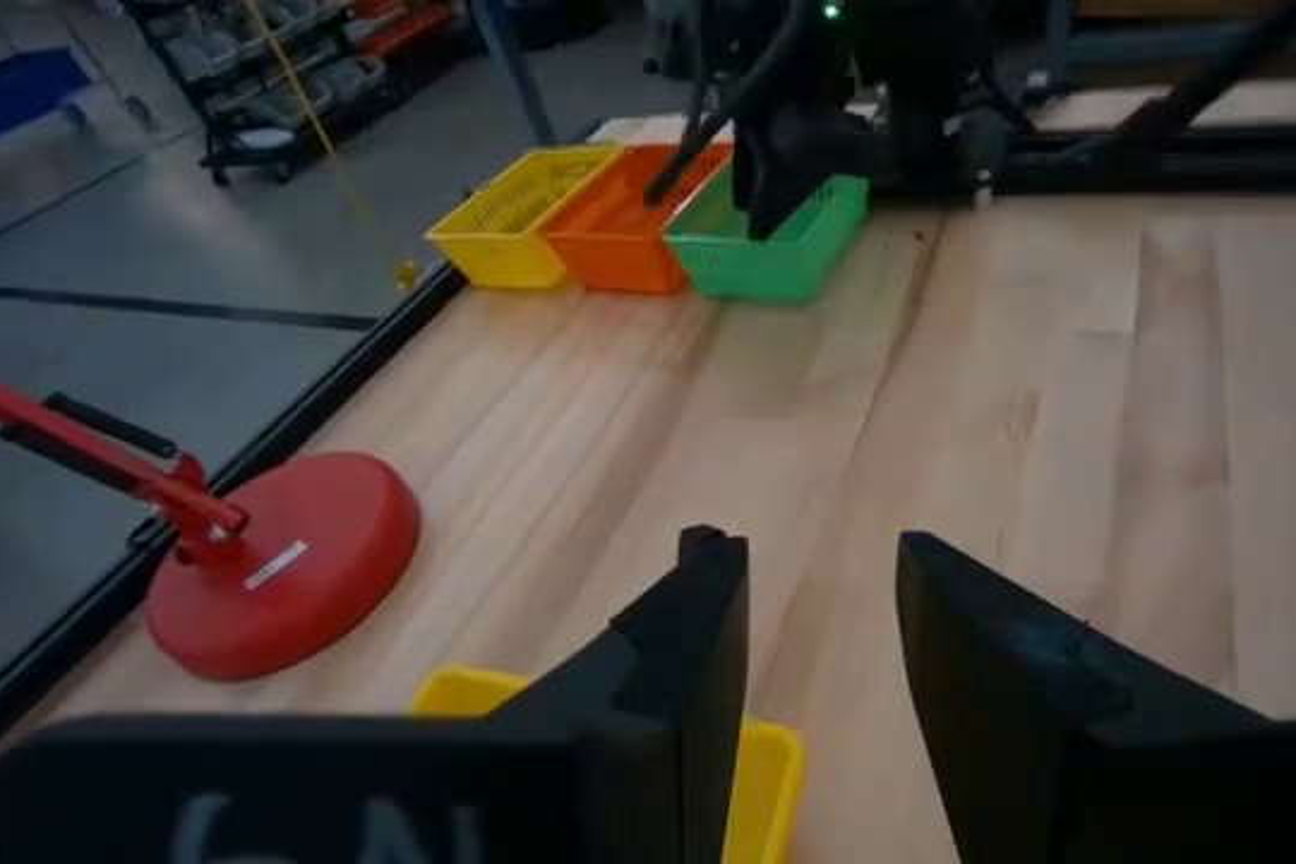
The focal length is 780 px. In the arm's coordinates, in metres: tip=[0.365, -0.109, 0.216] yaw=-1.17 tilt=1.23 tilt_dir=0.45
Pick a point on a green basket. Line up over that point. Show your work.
Green basket: pixel (764, 236)
Spot straight below the gripper: below the picture
Error right in the picture ≈ -0.027 m
Error up in the picture ≈ 0.375 m
Picture right, in the arm's axes = (cos(yaw), sin(yaw)) = (cos(-1.17), sin(-1.17)) = (0.390, -0.921)
Picture up, in the arm's axes = (-sin(yaw), cos(yaw)) = (0.921, 0.390)
Move = error right × picture right + error up × picture up = -0.027 × (0.390, -0.921) + 0.375 × (0.921, 0.390) = (0.335, 0.171) m
Goal = tip + move = (0.365, -0.109) + (0.335, 0.171) = (0.700, 0.062) m
Distance to move = √(0.335² + 0.171²) = 0.376 m
Lined up to begin with (within 0.02 m)? 0.376 ≥ 0.02, so no
